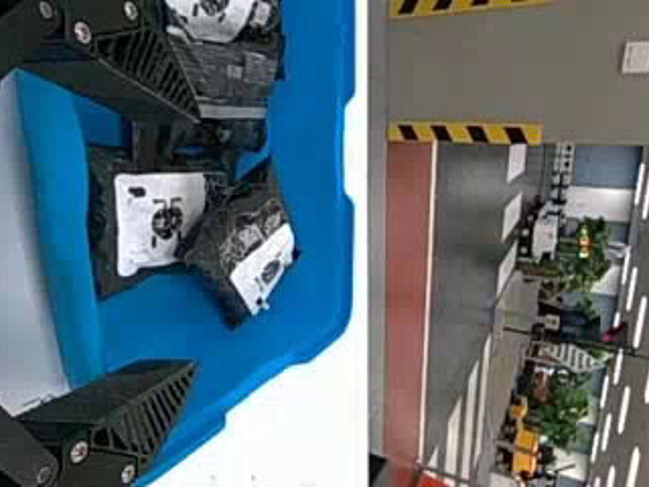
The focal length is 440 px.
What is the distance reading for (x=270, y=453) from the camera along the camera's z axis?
0.452m

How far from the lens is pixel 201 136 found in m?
0.292

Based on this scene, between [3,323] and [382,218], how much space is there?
2.352 meters

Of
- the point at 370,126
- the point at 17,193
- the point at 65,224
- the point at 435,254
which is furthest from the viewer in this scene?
the point at 435,254

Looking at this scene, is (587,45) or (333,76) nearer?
(333,76)

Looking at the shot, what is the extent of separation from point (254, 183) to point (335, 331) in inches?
6.16

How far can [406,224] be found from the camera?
2.914m

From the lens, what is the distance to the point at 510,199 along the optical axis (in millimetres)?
6787

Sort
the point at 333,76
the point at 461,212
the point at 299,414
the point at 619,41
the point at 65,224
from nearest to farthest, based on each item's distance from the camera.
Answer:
the point at 65,224
the point at 333,76
the point at 299,414
the point at 619,41
the point at 461,212

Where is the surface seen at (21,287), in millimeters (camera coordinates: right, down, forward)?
(-156, 23, 238)

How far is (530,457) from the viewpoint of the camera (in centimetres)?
788.9

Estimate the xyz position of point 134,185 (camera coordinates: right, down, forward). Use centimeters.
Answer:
(-9.9, -3.1, 23.8)

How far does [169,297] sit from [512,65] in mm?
2132

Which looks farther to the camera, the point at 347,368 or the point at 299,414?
the point at 347,368

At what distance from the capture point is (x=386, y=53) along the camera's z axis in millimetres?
2290

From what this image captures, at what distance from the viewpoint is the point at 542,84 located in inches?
76.44

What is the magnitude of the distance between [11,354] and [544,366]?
12.198m

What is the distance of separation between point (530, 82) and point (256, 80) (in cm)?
205.9

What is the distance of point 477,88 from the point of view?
6.880 ft

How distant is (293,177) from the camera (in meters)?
0.377

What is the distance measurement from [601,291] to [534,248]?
4.184m

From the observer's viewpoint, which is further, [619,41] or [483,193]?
[483,193]

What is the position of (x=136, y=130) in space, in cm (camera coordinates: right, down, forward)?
(-10.0, -6.0, 24.2)
